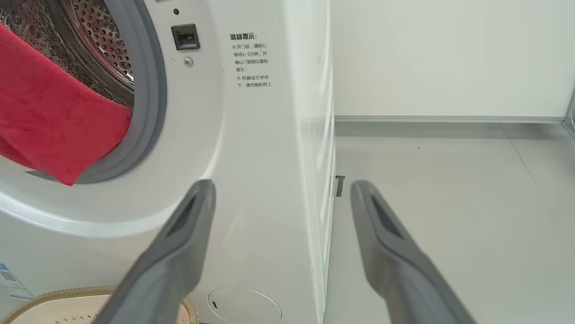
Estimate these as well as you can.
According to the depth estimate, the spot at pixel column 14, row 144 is eleven inches from the camera.
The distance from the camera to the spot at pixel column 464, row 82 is thirty-four inches.
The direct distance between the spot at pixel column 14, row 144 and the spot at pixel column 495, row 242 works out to thirty inches.
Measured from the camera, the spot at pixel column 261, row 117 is twelve inches away.
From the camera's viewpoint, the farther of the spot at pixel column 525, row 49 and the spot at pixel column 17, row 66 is the spot at pixel column 525, row 49.
